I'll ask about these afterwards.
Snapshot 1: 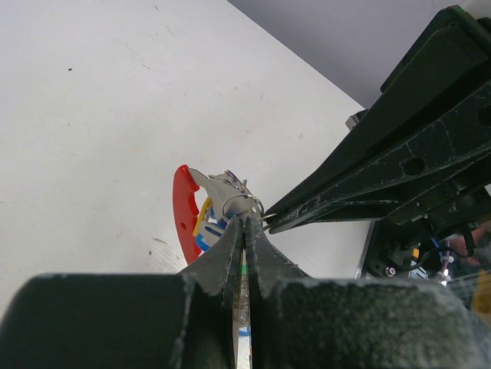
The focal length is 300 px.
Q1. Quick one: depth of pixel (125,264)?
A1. 0.300 m

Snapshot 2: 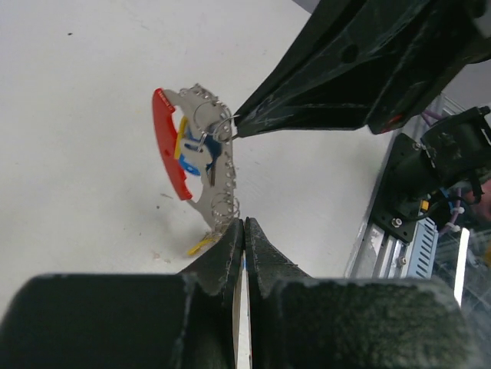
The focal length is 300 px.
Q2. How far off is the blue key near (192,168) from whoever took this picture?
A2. 0.226 m

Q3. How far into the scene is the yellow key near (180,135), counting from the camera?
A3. 0.210 m

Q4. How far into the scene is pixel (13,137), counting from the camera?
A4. 0.311 m

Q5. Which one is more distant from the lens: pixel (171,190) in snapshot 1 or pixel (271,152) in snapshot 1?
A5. pixel (271,152) in snapshot 1

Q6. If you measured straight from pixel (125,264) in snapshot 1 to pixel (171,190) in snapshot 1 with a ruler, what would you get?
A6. 0.100 m

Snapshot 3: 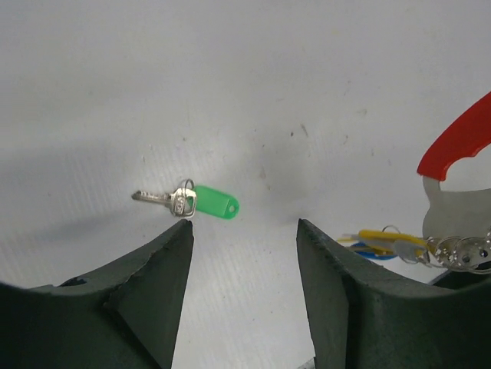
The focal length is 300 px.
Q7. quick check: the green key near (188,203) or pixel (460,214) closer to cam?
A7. pixel (460,214)

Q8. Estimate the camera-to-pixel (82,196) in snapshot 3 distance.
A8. 0.228 m

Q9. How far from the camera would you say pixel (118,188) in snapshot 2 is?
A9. 0.327 m

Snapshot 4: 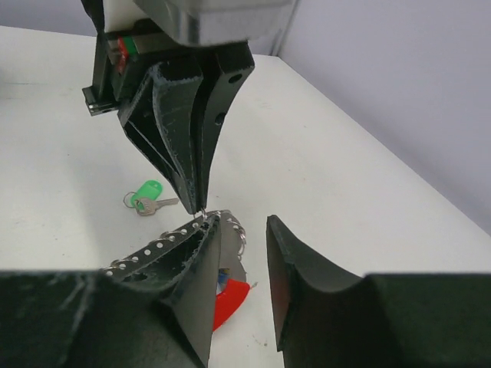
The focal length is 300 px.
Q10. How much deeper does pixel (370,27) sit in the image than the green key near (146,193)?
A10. 0.320 m

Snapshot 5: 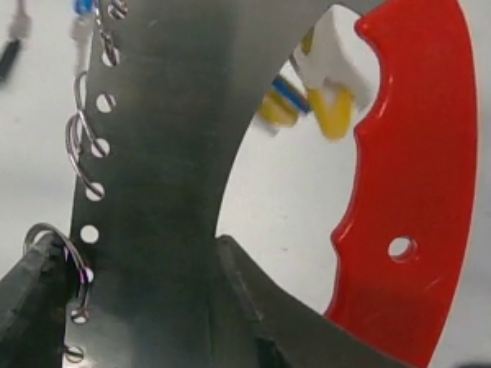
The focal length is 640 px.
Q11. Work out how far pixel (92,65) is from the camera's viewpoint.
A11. 0.131 m

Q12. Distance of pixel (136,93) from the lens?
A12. 0.133 m

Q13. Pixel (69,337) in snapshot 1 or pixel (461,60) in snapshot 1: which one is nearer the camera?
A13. pixel (69,337) in snapshot 1

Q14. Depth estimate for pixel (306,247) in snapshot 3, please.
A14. 0.125 m

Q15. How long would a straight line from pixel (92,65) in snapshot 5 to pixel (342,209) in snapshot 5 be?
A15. 0.209 m

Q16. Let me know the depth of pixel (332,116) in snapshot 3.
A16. 0.328 m

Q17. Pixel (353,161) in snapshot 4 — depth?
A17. 0.563 m

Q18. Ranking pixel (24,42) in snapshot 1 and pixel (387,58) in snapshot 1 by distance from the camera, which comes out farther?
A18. pixel (387,58) in snapshot 1

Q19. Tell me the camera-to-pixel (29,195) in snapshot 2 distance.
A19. 0.294 m

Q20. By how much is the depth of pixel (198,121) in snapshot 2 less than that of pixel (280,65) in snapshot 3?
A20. 0.109 m

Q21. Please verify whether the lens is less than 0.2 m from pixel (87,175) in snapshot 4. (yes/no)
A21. no

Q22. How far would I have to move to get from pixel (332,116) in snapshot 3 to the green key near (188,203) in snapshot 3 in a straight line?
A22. 0.184 m

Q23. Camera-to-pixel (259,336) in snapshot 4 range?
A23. 0.271 m

